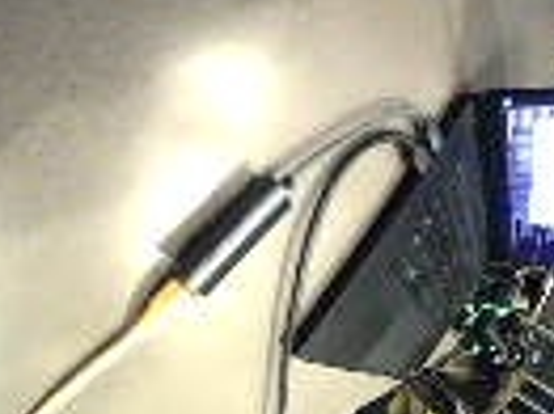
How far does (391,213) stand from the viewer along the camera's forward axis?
0.716 ft

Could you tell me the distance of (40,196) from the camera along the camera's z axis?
99 millimetres

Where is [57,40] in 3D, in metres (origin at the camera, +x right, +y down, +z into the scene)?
(-0.074, -0.058, 0.087)

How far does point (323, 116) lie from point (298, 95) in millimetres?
21

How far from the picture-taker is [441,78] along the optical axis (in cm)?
22.1

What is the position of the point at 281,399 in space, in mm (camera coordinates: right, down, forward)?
(3, 148, 218)

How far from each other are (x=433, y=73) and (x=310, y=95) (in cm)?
12.1

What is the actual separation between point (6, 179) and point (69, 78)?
1.63 inches

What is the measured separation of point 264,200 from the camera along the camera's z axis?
14.0 cm

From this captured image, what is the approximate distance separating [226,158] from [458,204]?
0.782ft

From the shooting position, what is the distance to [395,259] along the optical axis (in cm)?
23.6

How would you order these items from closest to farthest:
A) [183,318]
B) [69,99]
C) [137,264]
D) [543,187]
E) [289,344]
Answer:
[69,99] → [137,264] → [183,318] → [289,344] → [543,187]

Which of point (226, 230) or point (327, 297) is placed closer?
point (226, 230)

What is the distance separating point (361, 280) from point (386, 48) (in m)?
0.155

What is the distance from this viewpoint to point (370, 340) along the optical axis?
0.266m

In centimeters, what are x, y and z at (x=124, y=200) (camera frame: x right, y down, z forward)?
(-6.1, -0.4, 12.0)

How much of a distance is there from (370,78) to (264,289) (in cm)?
14.0

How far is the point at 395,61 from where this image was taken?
186 millimetres

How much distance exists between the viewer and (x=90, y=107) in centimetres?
10.2

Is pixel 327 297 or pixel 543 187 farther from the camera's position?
pixel 543 187

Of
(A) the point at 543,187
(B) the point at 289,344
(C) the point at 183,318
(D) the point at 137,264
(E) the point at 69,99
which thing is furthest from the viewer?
(A) the point at 543,187

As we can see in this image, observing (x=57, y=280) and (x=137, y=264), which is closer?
(x=57, y=280)

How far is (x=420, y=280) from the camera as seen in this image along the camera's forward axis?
0.937 ft
